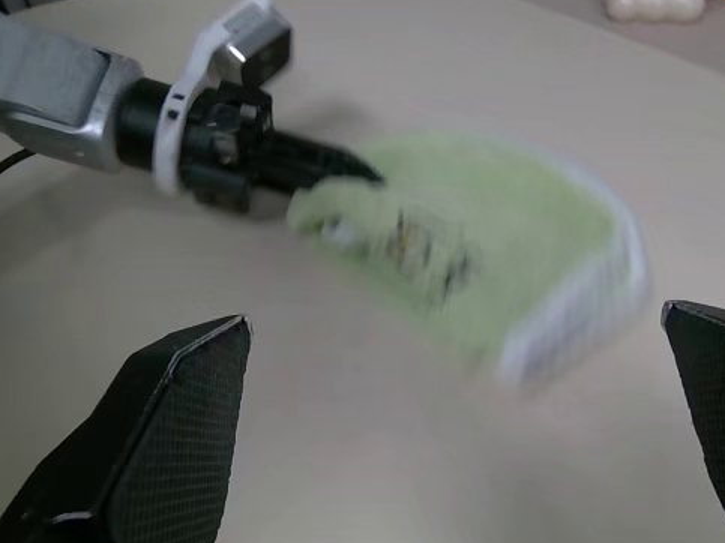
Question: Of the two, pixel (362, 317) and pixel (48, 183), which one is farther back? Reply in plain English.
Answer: Pixel (48, 183) is further away.

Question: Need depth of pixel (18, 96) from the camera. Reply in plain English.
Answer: Pixel (18, 96) sits about 297 mm away.

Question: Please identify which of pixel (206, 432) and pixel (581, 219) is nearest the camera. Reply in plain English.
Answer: Should be pixel (206, 432).

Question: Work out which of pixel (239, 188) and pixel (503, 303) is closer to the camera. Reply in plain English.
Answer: Pixel (503, 303) is nearer.

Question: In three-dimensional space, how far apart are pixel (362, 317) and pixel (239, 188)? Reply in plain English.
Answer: It's about 100 mm.

